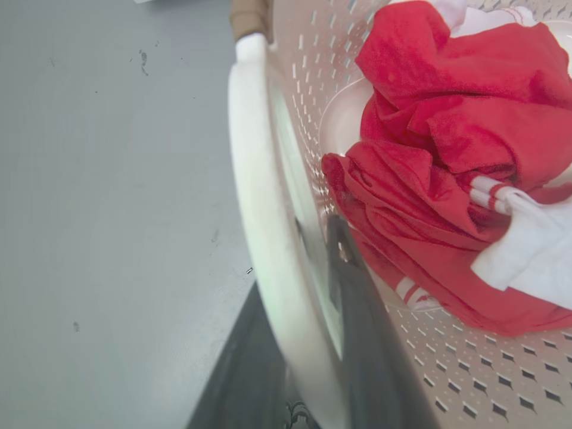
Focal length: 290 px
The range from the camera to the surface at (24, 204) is 19.5 inches.
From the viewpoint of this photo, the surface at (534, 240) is 6.2 inches away.
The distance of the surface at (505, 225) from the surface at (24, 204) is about 25.3 inches.
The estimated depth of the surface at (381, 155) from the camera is 7.7 inches.
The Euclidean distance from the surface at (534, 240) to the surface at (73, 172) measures 23.0 inches.
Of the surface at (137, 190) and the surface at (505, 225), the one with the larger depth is the surface at (137, 190).
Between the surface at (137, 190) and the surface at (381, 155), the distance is 15.6 inches.
